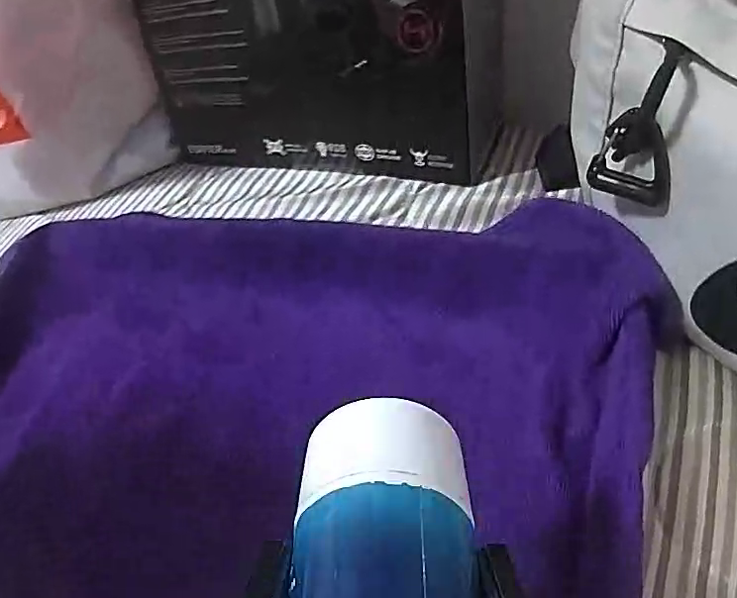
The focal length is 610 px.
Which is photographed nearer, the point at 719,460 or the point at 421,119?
the point at 719,460

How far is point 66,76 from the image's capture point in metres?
0.342

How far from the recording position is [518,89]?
392mm

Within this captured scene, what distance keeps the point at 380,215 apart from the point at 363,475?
0.255m

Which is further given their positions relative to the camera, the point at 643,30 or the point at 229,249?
the point at 229,249

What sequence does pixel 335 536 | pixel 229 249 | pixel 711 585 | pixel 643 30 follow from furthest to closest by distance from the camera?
pixel 229 249
pixel 643 30
pixel 711 585
pixel 335 536

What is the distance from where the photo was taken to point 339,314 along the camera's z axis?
280 millimetres

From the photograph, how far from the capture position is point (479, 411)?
22.9 centimetres

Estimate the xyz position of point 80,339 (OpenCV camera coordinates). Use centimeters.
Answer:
(-15.3, 1.7, 30.0)

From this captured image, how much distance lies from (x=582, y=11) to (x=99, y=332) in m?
0.280

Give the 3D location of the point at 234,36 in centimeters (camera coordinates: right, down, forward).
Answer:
(-8.0, -16.0, 33.7)

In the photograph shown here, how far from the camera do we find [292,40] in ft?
1.073

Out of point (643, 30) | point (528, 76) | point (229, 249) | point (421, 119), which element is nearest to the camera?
point (643, 30)

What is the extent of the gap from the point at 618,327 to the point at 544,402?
0.041 m

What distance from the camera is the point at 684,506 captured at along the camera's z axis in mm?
193

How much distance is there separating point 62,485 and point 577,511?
8.29 inches

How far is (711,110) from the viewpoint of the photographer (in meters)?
0.189

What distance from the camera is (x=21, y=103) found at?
328mm

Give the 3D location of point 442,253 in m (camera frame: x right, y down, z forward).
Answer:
(0.032, -0.020, 0.262)

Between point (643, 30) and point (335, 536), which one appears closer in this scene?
point (335, 536)

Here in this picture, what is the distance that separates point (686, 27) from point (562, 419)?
15.9 centimetres

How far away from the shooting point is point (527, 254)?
0.250 meters

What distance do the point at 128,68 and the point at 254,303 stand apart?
0.209 meters
